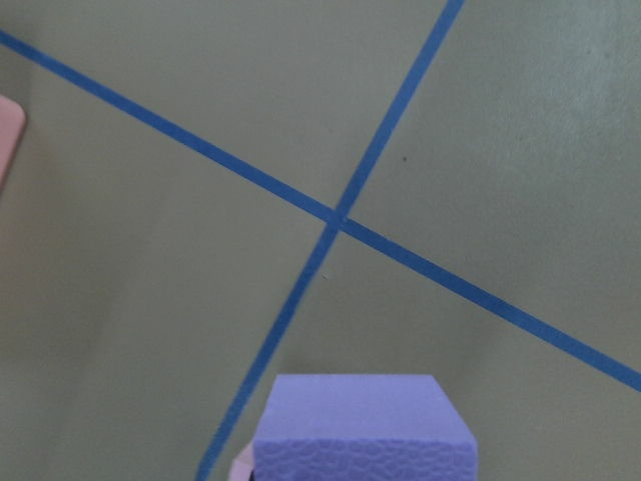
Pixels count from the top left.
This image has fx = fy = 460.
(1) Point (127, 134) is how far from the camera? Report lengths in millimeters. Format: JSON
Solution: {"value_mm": 389}
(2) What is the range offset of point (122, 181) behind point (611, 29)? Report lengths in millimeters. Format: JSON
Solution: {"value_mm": 68}
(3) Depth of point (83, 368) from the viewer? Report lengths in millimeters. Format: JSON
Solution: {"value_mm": 389}
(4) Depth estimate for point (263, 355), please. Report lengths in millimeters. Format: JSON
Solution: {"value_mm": 361}
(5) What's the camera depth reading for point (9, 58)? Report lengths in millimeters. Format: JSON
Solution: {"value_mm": 411}
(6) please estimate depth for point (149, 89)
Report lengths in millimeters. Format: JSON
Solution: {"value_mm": 387}
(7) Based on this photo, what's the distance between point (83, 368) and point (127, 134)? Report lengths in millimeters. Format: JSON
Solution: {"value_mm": 200}
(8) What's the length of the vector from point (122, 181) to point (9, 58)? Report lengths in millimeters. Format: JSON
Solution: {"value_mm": 162}
